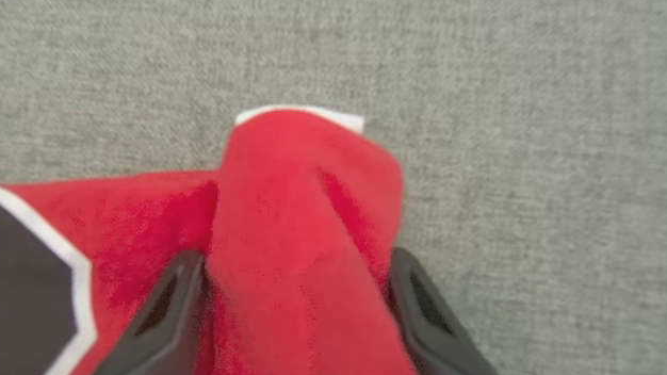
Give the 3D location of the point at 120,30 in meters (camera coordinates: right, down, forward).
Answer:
(-0.044, -0.033, 0.107)

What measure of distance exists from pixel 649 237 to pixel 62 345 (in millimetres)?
113

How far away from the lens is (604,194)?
104 millimetres

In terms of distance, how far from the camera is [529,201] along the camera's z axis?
10.3 cm

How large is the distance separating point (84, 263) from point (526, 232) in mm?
85

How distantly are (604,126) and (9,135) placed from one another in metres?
0.118

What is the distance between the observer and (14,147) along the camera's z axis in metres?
0.101

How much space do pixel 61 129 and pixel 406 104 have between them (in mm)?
69

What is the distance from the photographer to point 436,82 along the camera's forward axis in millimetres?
107

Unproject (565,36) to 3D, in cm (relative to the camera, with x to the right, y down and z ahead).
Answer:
(4.5, -2.9, 11.0)

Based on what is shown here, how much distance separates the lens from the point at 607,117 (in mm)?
107

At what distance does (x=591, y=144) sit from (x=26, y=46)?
11.6cm

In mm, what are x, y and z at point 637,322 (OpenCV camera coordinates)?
(55, 25, 99)

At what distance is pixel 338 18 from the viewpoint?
0.109 metres

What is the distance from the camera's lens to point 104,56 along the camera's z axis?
0.347ft

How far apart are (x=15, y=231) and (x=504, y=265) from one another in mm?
95

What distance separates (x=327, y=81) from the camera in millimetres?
106

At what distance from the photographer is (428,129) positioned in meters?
0.105
